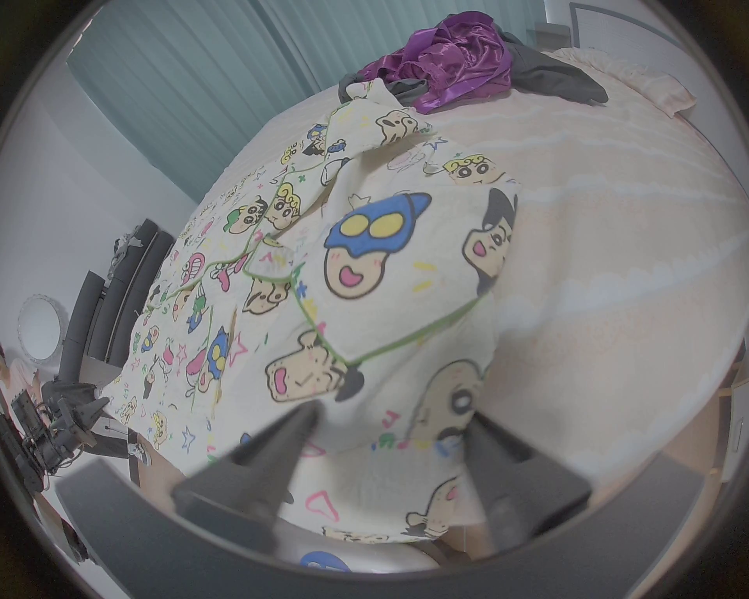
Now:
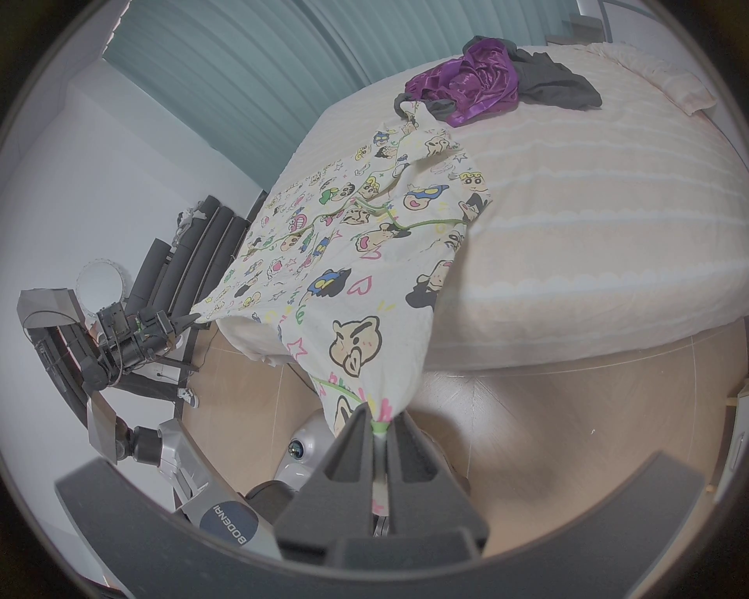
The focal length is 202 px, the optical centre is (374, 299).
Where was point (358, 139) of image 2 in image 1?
[292, 140]
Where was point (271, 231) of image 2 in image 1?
[172, 276]
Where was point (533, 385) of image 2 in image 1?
hidden
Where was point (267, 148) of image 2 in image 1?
[210, 165]
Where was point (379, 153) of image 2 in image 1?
[311, 149]
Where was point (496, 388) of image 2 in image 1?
hidden
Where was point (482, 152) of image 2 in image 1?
[483, 141]
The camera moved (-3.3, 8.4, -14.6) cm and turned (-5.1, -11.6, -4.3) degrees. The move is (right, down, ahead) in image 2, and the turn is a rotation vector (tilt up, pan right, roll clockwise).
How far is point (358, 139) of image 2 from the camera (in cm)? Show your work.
Same point in image 1: (292, 140)
Lens distortion: too large to triangulate
Depth ~ 48.0 cm
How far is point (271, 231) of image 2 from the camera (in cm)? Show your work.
Same point in image 1: (172, 276)
Lens distortion: too large to triangulate
Depth ~ 46.9 cm
